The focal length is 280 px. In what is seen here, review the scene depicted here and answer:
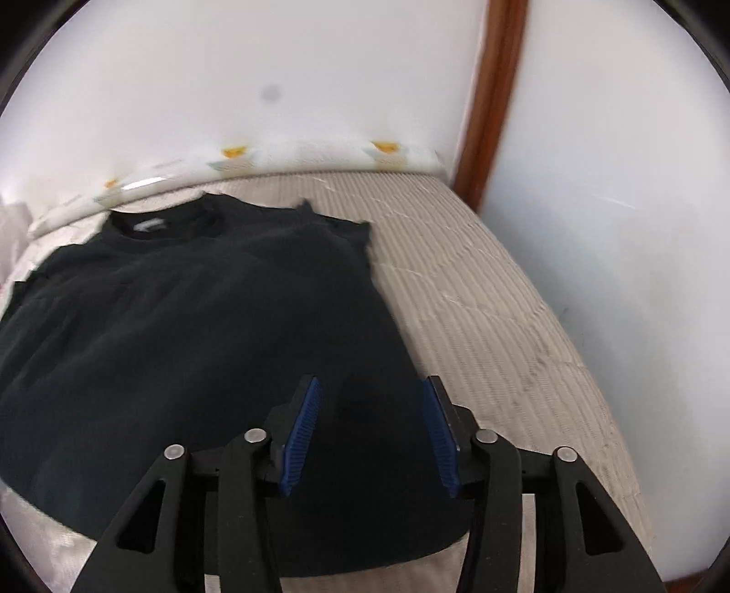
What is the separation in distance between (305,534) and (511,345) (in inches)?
7.56

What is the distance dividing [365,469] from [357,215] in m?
0.254

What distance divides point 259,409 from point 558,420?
0.649 ft

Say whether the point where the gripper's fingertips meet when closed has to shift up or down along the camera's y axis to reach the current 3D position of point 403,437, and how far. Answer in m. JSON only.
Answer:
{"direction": "down", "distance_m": 0.035}

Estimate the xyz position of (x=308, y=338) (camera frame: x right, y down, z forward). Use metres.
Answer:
(-0.040, 0.019, 0.178)

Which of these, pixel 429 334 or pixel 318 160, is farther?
pixel 318 160

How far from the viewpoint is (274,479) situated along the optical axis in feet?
0.198

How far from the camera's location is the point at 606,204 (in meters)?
0.271

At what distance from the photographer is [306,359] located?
0.169 meters

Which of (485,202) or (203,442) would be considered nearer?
(203,442)

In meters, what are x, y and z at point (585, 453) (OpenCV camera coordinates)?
(0.152, 0.103, 0.139)

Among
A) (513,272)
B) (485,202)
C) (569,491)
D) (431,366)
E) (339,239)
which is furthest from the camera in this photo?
(485,202)

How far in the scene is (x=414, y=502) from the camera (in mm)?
120

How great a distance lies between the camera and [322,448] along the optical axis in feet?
0.444

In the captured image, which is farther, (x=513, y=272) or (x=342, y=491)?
(x=513, y=272)

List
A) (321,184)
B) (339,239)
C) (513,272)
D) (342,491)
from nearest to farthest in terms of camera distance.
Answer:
(342,491) → (339,239) → (513,272) → (321,184)

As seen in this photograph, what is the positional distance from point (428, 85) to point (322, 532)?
1.827 feet

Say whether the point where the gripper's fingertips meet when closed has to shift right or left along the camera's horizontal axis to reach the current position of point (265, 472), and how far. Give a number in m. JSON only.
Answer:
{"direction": "left", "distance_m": 0.029}

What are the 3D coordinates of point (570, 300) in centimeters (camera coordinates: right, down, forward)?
(31.1, -1.1, 36.5)

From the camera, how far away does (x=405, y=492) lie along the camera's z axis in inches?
4.87

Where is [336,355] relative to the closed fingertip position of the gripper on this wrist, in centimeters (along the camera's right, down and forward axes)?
(-2.3, -0.7, 4.5)

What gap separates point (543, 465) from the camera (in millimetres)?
62

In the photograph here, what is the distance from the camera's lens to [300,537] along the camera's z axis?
0.101 meters

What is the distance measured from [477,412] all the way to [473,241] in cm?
20.1

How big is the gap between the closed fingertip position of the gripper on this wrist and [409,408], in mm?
42

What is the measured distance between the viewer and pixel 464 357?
0.192 meters
